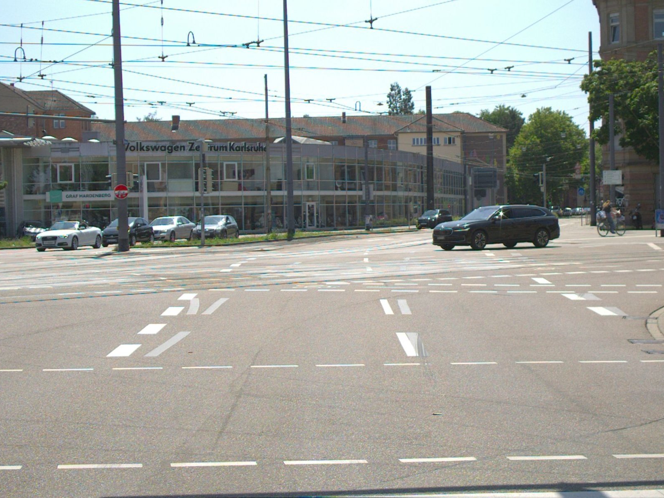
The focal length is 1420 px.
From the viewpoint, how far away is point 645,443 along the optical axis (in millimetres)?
9680

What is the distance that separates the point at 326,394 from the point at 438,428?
215 centimetres

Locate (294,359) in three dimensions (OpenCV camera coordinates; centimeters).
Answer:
(-41, 120, 1550)

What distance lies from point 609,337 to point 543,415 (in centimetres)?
736

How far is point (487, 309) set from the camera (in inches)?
893

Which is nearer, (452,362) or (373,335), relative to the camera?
(452,362)

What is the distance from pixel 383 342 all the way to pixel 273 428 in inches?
280

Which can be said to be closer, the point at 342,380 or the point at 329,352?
the point at 342,380

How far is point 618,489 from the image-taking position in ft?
26.8

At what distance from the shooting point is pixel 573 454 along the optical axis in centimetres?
927

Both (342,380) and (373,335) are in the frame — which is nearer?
(342,380)

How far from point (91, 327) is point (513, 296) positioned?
872 centimetres

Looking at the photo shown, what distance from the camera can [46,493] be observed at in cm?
786

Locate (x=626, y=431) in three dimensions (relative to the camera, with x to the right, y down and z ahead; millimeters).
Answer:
(2127, 1308, 10311)

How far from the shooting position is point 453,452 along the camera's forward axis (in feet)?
31.0

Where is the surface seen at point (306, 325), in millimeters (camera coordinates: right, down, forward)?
(-356, 1057, 19741)

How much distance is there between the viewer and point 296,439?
9.84 meters

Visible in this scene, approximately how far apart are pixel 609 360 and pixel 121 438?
23.4 feet

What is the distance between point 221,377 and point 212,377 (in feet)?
0.32

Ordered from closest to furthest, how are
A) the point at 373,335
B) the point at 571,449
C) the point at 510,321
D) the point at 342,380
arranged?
the point at 571,449
the point at 342,380
the point at 373,335
the point at 510,321

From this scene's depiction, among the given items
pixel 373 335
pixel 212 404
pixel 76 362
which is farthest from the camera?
pixel 373 335

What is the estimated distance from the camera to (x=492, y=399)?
1206 centimetres

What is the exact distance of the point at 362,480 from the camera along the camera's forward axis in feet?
27.1
